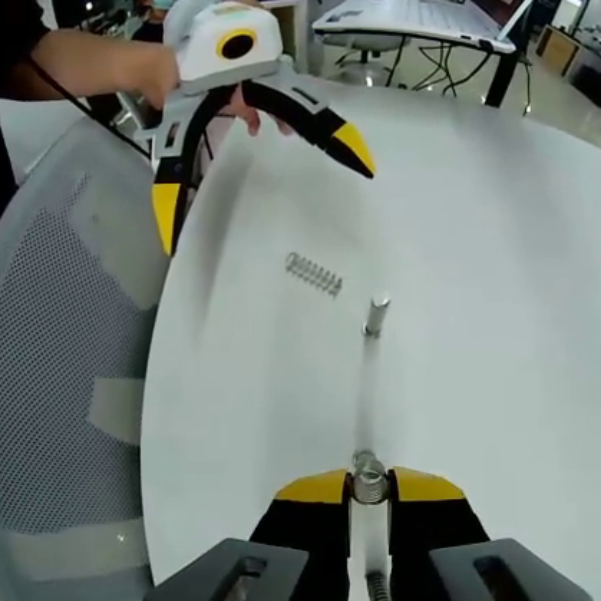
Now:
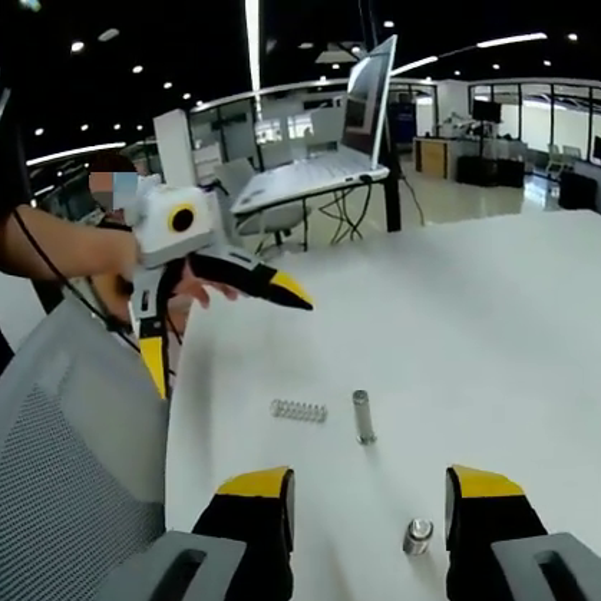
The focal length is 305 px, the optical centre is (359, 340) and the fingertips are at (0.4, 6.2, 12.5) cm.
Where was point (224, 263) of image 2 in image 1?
[284, 97]
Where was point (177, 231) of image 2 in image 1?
[228, 58]
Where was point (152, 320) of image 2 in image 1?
[174, 161]
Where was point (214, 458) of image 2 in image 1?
[213, 297]
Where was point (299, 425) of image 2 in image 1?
[309, 289]
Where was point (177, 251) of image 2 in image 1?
[226, 78]
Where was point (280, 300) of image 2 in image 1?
[338, 156]
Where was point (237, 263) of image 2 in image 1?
[299, 101]
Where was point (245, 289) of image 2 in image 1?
[302, 132]
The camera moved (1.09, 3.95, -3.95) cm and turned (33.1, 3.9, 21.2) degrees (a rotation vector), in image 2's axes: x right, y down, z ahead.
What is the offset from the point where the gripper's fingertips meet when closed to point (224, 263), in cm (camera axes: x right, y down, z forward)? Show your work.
In image 1: (284, 97)
Lens distortion: too large to triangulate
Depth by eye ≈ 26.8 cm
Right of the camera ≈ -13.1 cm
Down from the camera ≈ -7.5 cm
From the fingertips = (right, down, depth) − fingertips = (-13.1, -7.5, 26.8) − (0.4, 6.2, 12.5) = (-13.5, -13.7, 14.3) cm
Between the fingers? no
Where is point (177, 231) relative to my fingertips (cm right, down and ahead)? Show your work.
In image 1: (228, 58)
Lens distortion: too large to triangulate
Depth by eye ≈ 20.1 cm
Right of the camera ≈ -14.6 cm
Down from the camera ≈ -8.7 cm
From the fingertips = (right, down, depth) − fingertips = (-14.6, -8.7, 20.1) − (0.4, 6.2, 12.5) = (-15.0, -14.9, 7.6) cm
Between the fingers? no
